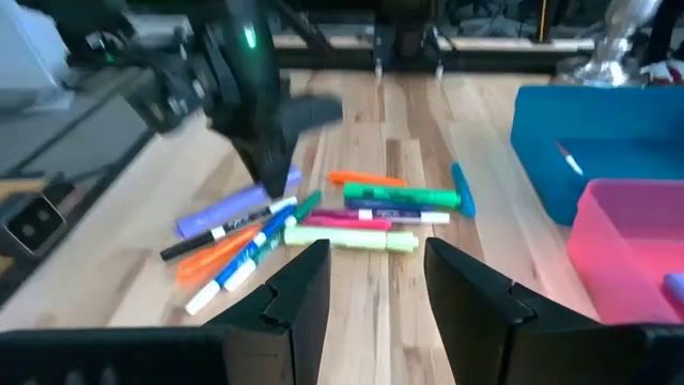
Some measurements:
> Judging by the camera image, is 'the gripper is not to the right of the green marker at (429, 197)' false or true?
true
> Which side of the purple marker at (250, 197) would I tap, left or right as seen in the image, to move it closer to the green marker at (429, 197)?
left
